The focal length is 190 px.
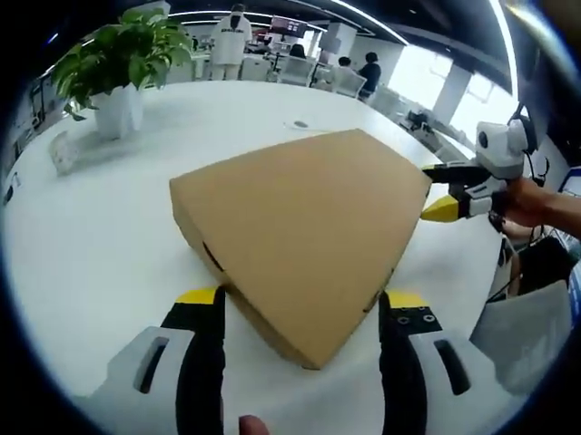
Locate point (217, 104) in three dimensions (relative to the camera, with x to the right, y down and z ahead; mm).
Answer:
(-242, -315, 474)

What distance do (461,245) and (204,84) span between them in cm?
105.1

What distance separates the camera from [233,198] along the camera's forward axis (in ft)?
0.40

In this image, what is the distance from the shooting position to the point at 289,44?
94.23 inches

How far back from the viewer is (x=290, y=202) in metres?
0.13

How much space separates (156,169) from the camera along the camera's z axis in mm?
243

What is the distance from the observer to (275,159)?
0.16 meters

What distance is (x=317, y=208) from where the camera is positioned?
13.4 cm

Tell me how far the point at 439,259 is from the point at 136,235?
449mm

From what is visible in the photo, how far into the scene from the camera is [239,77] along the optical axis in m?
2.33

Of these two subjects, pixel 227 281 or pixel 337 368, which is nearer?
pixel 227 281

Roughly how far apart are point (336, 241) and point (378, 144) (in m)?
0.21

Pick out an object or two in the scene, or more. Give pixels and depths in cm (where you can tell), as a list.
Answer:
- white pot (118,112)
- closed brown cardboard shoe box (305,231): 11.9 cm
- round white table (100,245)

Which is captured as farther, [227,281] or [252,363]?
[252,363]

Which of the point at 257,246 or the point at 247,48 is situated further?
the point at 247,48

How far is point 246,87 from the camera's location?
0.67 meters

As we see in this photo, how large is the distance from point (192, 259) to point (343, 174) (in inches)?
6.80

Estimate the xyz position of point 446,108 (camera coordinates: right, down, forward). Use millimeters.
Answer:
(3666, -2543, 3212)
